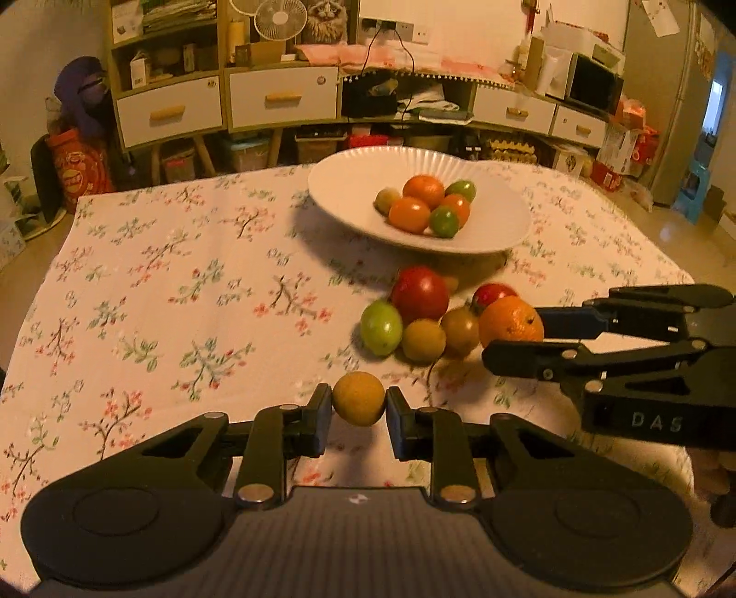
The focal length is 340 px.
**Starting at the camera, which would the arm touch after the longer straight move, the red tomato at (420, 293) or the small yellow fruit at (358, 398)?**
The red tomato

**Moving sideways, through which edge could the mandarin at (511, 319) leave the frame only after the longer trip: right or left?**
Left

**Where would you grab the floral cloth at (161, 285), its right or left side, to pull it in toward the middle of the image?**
Right

